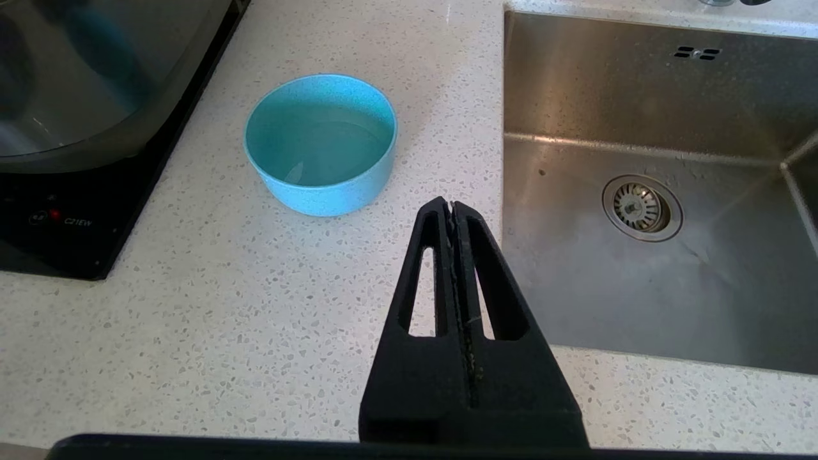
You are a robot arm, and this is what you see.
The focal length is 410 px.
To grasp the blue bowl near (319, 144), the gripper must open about 111 millimetres.
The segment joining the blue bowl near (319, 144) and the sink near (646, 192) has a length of 396 millimetres.
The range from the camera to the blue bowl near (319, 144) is 339 millimetres.
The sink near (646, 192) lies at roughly 497 millimetres from the camera.
